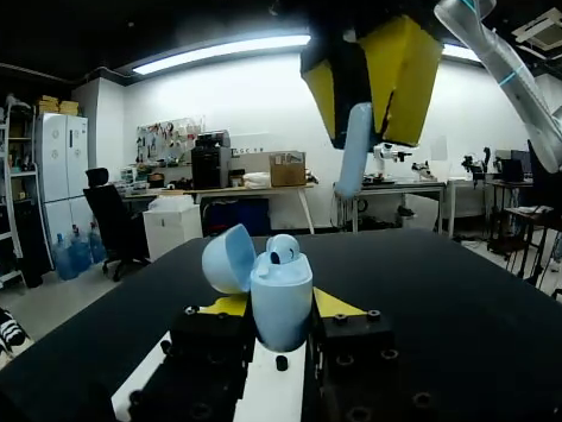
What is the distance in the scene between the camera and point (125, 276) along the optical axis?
2133 mm

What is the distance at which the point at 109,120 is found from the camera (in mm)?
2931

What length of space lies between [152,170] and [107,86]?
1.57 m

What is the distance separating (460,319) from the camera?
22.8 centimetres

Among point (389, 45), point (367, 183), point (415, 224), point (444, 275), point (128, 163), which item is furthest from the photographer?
point (128, 163)

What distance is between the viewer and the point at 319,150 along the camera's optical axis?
9.770 ft

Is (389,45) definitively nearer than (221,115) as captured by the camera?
Yes

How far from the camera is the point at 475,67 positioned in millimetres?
2481

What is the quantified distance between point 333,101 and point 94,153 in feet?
12.43

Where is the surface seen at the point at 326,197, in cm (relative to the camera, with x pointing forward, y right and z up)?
(306.3, 55.7, 15.9)

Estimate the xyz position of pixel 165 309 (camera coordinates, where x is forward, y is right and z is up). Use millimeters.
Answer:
(312, -164, -143)

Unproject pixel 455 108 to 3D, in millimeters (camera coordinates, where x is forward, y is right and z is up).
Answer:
(2646, 2427, 1382)

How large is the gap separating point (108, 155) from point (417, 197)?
421.3 cm

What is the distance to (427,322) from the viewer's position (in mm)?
242

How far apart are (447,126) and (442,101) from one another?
0.36 metres

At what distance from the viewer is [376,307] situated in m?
0.30

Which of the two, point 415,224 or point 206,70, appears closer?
point 415,224

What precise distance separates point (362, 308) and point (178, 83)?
372.9 centimetres

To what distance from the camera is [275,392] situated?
0.17 m

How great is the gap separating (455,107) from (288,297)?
3.81 meters

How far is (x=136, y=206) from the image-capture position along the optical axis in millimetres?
3137

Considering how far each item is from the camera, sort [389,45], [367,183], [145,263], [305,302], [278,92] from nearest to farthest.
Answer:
[389,45], [305,302], [367,183], [145,263], [278,92]

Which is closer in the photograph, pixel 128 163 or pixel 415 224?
pixel 415 224
